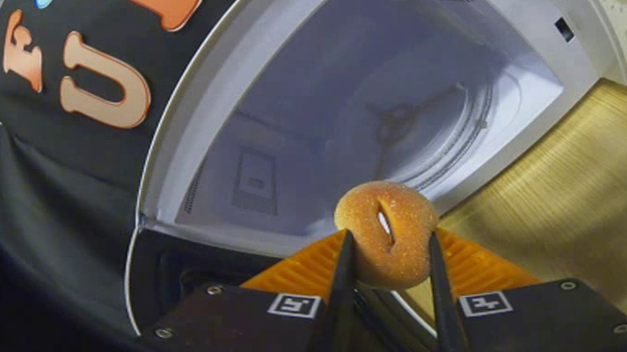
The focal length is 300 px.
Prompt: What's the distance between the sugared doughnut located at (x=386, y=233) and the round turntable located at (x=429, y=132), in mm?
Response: My estimate is 168mm.

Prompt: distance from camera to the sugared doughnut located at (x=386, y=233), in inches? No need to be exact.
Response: Approximately 6in.

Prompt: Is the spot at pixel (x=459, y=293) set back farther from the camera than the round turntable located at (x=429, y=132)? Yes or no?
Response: No.

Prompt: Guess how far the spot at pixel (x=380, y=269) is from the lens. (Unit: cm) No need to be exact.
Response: It's about 13cm away.

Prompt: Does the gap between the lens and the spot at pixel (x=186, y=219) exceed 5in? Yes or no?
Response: Yes.

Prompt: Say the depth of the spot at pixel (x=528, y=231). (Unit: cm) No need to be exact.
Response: The depth is 18cm.

